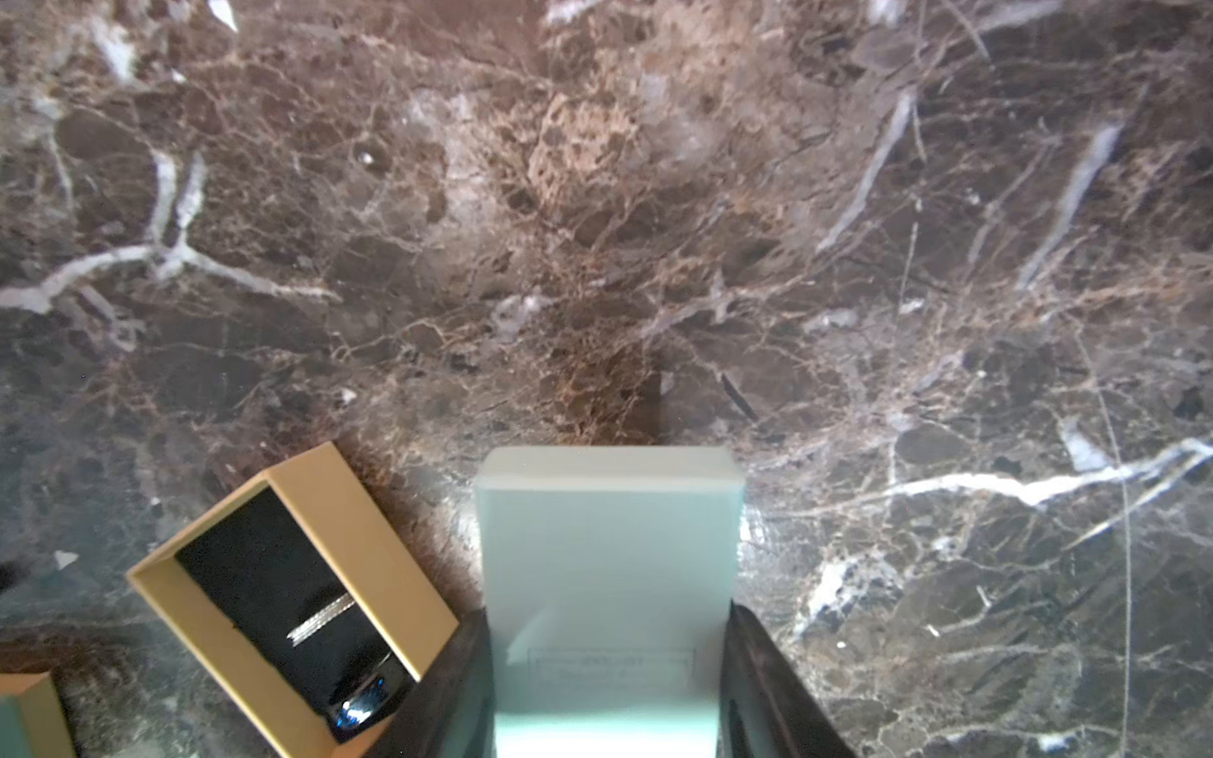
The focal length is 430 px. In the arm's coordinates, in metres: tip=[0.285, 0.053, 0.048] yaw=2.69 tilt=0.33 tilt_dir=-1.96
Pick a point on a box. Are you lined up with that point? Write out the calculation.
Box: pixel (367, 526)
Spot straight below the gripper: (602, 632)
Offset right in the image ≈ -0.070 m
Offset up in the image ≈ 0.008 m
Image right, in the arm's axes = (cos(yaw), sin(yaw)) = (cos(2.69), sin(2.69)) = (-0.900, 0.436)
Image up, in the arm's axes = (-sin(yaw), cos(yaw)) = (-0.436, -0.900)
Move = offset right × image right + offset up × image up = -0.070 × (-0.900, 0.436) + 0.008 × (-0.436, -0.900) = (0.060, -0.038) m
Goal = tip + move = (0.285, 0.053) + (0.060, -0.038) = (0.345, 0.015) m
Distance to move = √(0.060² + (-0.038)²) = 0.071 m
Lined up (within 0.02 m)? 0.071 ≥ 0.02, so no
